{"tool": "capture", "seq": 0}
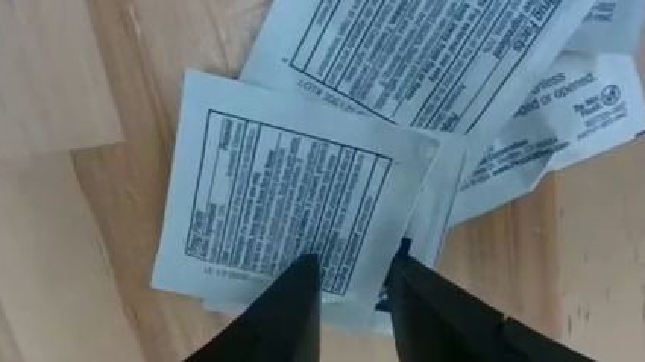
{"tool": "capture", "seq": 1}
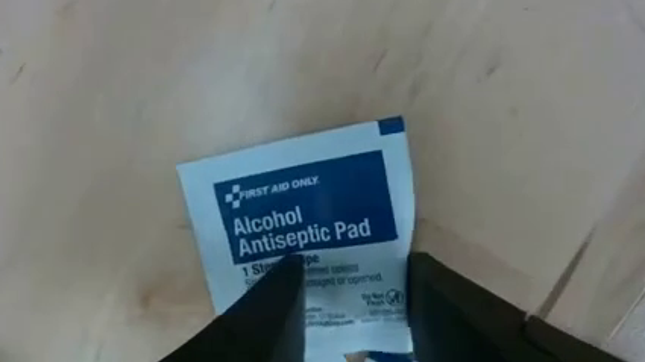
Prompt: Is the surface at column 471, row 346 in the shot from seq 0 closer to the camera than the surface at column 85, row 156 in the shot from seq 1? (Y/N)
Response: Y

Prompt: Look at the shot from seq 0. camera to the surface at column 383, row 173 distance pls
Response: Roughly 0.100m

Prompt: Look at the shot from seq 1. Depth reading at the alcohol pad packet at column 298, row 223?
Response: Roughly 0.094m

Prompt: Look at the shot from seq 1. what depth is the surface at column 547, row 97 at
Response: Roughly 0.090m

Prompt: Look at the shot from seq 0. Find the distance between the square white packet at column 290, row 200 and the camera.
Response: Roughly 0.103m

